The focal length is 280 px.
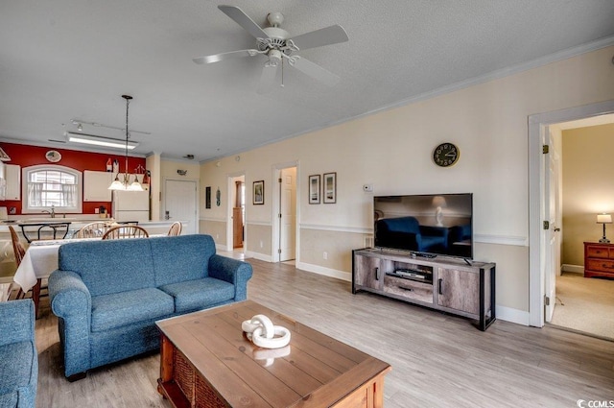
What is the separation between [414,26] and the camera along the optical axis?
2.32 meters

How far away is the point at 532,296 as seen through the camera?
287 centimetres

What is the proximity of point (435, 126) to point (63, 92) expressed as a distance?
478cm

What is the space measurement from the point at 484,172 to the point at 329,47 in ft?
7.18

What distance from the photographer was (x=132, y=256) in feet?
8.63

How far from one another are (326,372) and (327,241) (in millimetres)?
3738

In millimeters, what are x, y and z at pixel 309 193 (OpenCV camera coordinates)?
(45, -200, 5379)

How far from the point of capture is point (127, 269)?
256 centimetres

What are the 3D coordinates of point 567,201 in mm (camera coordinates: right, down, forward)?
(4669, -52, 5094)

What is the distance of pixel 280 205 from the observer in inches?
245

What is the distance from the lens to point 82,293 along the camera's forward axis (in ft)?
6.33

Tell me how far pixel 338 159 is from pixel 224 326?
11.8ft

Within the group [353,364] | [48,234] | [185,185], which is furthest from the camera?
[185,185]

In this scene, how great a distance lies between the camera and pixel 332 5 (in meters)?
2.09

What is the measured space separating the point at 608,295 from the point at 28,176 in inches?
418

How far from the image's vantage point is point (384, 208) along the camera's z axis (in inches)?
152

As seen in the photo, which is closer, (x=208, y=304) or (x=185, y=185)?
(x=208, y=304)

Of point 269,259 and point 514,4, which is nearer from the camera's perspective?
point 514,4

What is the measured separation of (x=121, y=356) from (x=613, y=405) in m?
3.27

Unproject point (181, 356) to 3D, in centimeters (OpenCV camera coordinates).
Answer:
(-71, 86, 160)

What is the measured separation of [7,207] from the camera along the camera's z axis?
607cm

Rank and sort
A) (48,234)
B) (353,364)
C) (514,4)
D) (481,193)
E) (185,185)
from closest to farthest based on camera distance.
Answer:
(353,364) < (514,4) < (481,193) < (48,234) < (185,185)

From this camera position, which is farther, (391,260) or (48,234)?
(48,234)
